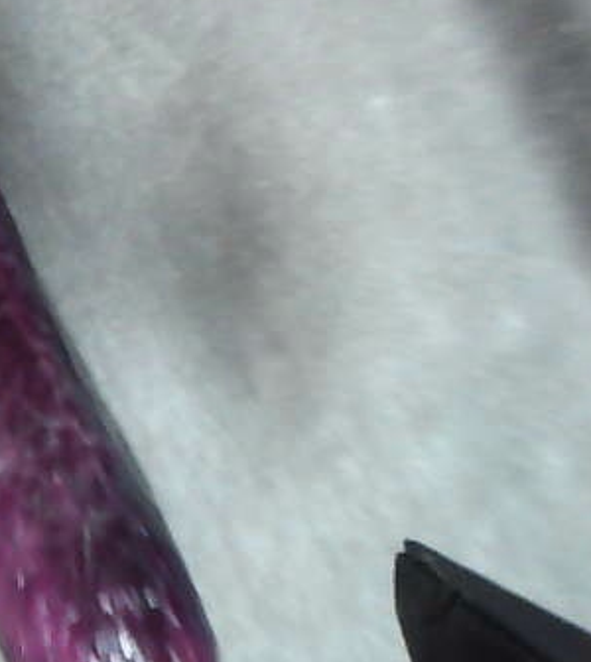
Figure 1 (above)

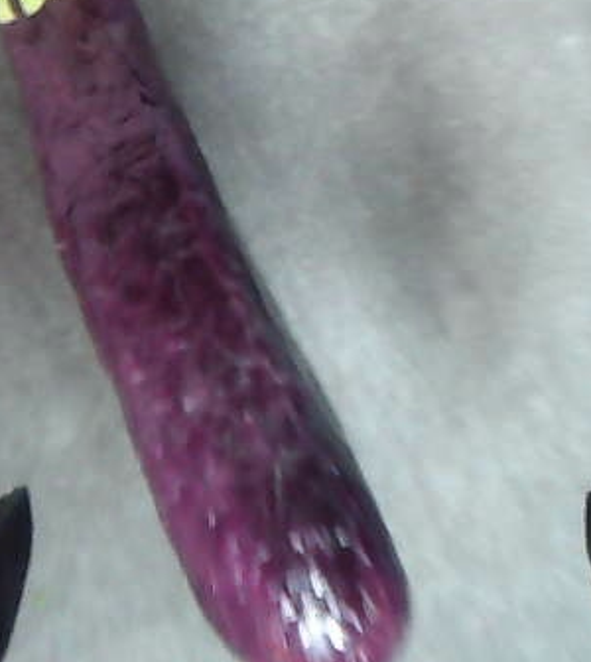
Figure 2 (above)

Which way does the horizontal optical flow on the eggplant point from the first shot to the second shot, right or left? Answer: Right.
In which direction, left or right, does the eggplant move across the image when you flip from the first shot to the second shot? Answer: Right.
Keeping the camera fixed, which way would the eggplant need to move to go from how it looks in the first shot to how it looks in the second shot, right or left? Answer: Right.
